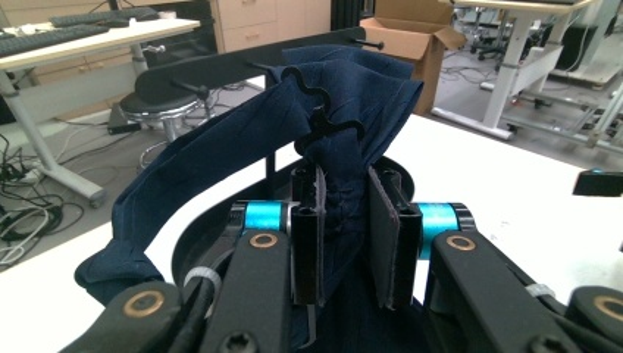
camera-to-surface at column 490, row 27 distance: 12.3 ft
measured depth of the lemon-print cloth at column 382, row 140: not found
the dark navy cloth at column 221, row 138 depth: 0.3 ft
